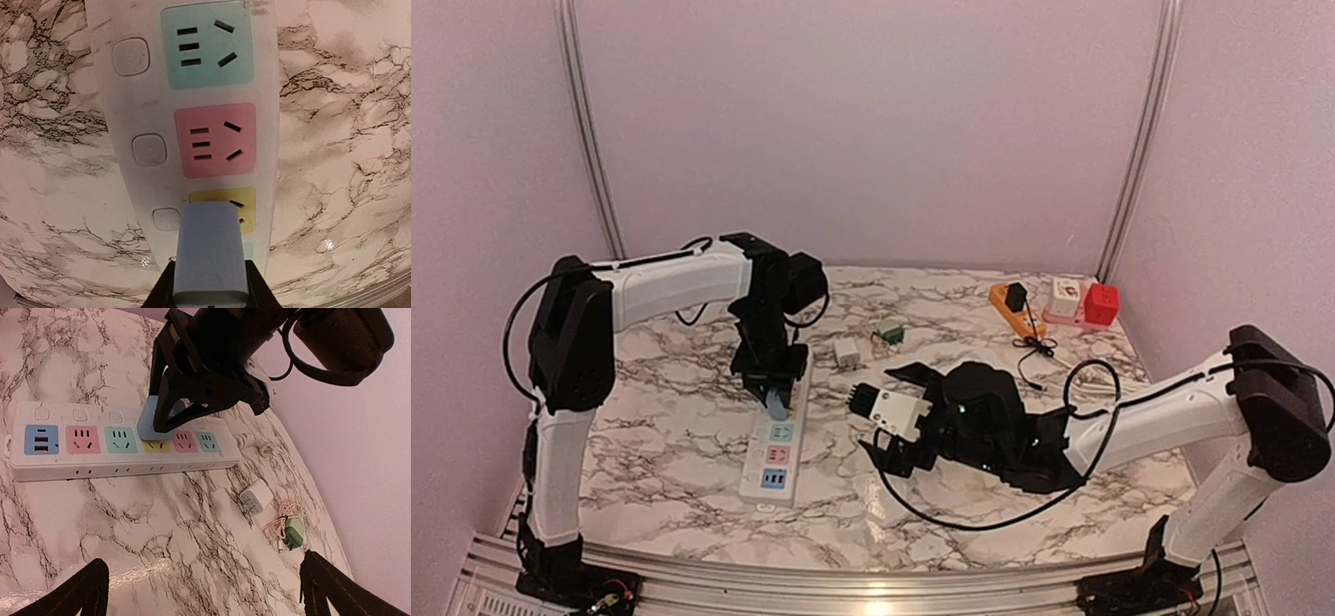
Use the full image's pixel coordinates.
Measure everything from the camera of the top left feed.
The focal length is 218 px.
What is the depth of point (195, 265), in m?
0.072
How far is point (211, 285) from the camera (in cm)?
6.5
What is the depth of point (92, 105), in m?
0.114
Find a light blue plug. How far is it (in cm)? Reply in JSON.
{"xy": [211, 256], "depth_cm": 7.6}
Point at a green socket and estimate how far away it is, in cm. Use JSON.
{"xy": [207, 43], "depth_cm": 7.4}
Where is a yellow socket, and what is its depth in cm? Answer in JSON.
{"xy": [247, 206], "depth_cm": 11.1}
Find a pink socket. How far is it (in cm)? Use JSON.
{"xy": [215, 139], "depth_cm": 9.3}
